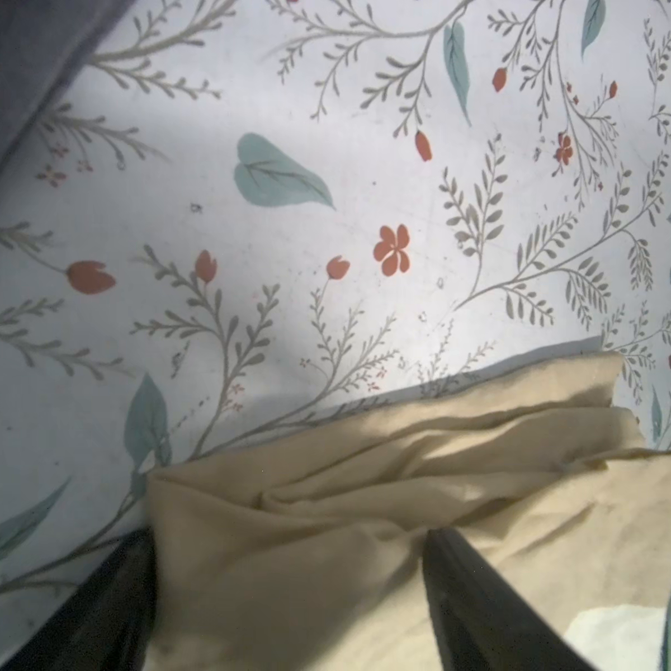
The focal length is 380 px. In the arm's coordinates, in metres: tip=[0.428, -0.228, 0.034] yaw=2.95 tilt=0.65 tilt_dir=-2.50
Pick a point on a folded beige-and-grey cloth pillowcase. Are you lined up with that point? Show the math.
Folded beige-and-grey cloth pillowcase: pixel (390, 464)
Where the gripper would land if it went straight down: (280, 537)
Gap right in the image ≈ 0.043 m
Gap up in the image ≈ 0.009 m
Image right, in the arm's axes = (cos(yaw), sin(yaw)) = (cos(2.95), sin(2.95)) = (-0.982, 0.190)
Image up, in the arm's axes = (-sin(yaw), cos(yaw)) = (-0.190, -0.982)
Move = gap right × image right + gap up × image up = 0.043 × (-0.982, 0.190) + 0.009 × (-0.190, -0.982) = (-0.044, -0.001) m
New position = tip + move = (0.428, -0.228) + (-0.044, -0.001) = (0.384, -0.229) m
Distance to move = √((-0.044)² + (-0.001)²) = 0.044 m
Lined up (within 0.02 m)? 0.044 ≥ 0.02, so no
